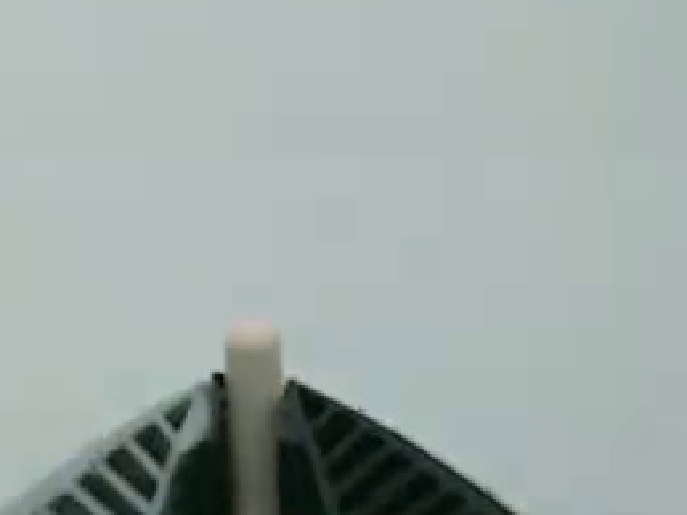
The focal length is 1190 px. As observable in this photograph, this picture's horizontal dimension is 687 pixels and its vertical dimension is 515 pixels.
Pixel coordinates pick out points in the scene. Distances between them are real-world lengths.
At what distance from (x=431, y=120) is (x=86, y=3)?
0.149 meters

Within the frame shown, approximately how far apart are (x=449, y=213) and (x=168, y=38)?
0.136 m

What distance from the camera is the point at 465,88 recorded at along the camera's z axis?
50.3 centimetres

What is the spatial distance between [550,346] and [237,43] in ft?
0.584

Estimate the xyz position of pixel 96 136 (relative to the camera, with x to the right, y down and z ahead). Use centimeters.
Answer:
(-9.8, -4.8, 47.4)

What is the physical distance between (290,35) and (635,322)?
18.6 centimetres

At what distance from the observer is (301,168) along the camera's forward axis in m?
0.485

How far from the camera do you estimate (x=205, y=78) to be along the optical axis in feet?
1.594

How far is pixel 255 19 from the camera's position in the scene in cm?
49.5

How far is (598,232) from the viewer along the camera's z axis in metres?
0.500

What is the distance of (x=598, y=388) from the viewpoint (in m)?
0.486

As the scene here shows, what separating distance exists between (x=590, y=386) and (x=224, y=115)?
0.184 m

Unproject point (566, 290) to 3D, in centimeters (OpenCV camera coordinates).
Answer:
(9.2, 1.4, 49.3)

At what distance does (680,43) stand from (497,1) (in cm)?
8.4

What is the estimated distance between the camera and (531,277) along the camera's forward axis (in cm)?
49.1

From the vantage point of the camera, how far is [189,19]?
0.490 meters

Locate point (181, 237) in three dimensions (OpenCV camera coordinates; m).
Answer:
(-0.064, -0.008, 0.471)

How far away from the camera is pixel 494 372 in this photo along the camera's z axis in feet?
1.575
